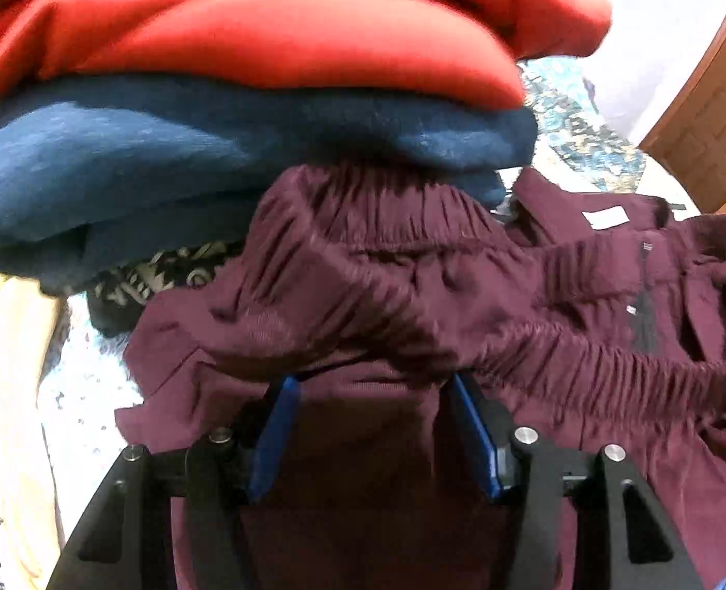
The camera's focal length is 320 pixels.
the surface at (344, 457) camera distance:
0.099 meters
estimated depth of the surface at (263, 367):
0.101 meters
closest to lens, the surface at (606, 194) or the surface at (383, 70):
the surface at (383, 70)
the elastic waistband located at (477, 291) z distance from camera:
0.104 meters
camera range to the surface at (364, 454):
0.099 meters
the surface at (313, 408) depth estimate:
0.101 meters
